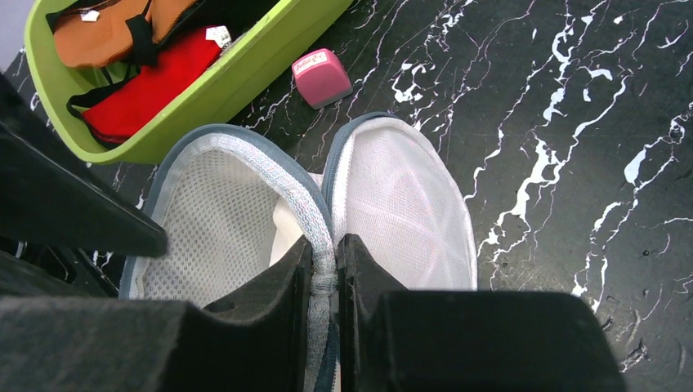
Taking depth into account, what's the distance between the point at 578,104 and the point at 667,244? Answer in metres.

around 0.115 metres

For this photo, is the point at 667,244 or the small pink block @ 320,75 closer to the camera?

the point at 667,244

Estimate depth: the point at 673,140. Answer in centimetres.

around 24.5 centimetres

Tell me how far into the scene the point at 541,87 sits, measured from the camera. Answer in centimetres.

around 28.1 centimetres

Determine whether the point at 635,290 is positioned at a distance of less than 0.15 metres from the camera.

no

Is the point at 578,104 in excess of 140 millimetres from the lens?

yes

